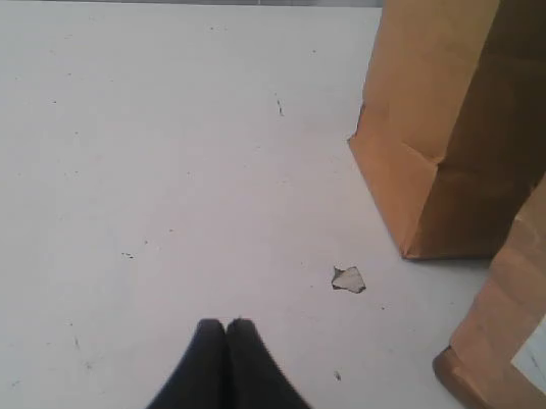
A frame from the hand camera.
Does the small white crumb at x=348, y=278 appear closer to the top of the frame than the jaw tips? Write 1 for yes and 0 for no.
1

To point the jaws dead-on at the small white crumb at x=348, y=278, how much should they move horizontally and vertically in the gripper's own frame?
3.1 in to the right; 2.8 in down

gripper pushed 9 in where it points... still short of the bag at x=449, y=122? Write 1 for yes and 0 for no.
0

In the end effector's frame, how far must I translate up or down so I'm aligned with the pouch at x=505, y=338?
2.0 in down

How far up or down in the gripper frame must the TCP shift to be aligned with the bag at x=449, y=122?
1.2 in up

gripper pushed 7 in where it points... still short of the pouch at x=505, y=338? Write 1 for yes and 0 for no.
0

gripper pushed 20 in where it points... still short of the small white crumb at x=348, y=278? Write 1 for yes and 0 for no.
0

